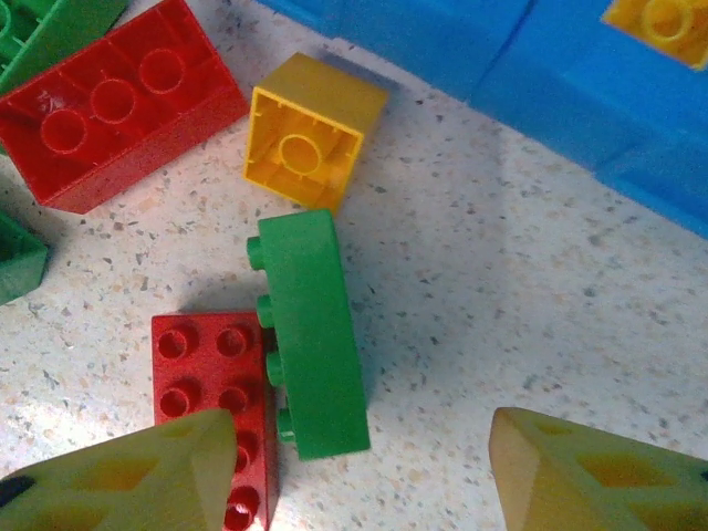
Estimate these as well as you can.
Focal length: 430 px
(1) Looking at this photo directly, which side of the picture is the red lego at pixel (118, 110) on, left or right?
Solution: left
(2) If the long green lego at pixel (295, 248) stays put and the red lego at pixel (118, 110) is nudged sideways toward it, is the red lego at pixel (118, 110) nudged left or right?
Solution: right
